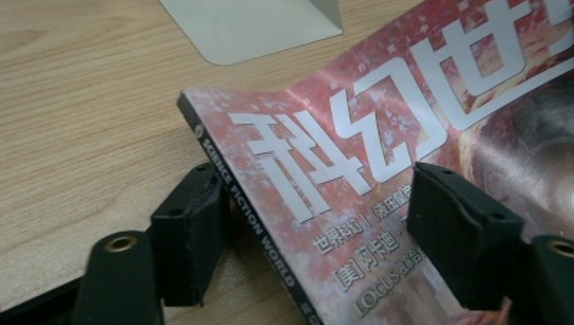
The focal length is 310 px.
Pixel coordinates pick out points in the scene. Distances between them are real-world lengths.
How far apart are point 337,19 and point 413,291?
15.7 centimetres

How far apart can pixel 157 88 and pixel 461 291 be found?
129 mm

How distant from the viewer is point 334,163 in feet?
0.342

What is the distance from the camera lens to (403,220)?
0.097 meters

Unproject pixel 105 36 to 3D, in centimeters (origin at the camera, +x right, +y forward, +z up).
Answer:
(-8.4, 14.4, 5.8)

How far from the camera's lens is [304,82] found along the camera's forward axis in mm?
142

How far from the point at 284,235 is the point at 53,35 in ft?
0.459

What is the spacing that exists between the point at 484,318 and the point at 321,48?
144 mm

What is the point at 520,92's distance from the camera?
5.02 inches

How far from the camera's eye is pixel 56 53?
0.132 metres

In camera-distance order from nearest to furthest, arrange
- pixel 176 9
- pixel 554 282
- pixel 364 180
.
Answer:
pixel 554 282 < pixel 364 180 < pixel 176 9

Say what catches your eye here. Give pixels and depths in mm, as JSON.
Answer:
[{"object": "cover", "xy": [415, 85], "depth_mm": 129}]

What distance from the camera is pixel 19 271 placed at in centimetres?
8.6

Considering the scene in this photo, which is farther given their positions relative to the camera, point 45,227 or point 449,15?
point 449,15

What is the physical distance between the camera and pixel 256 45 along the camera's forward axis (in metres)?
0.162

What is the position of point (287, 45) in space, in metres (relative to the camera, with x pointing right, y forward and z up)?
(0.000, 0.168, 0.063)

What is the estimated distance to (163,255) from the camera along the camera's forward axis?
0.213 feet

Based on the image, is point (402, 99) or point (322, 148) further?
point (402, 99)
